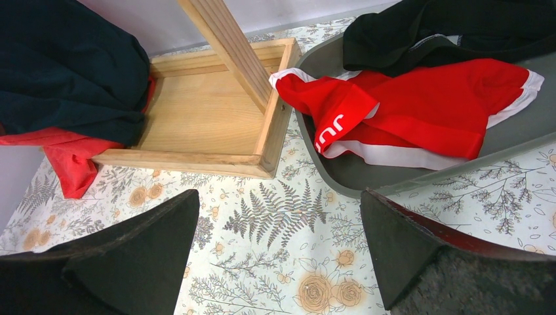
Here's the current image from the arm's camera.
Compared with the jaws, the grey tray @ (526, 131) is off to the right.
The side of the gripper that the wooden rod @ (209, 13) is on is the left.
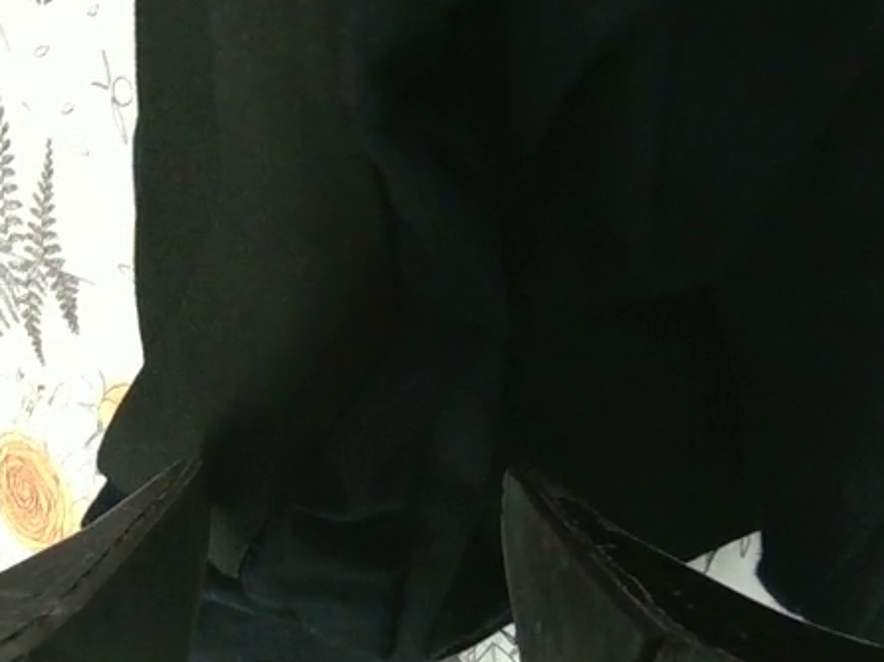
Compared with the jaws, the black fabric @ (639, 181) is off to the right.
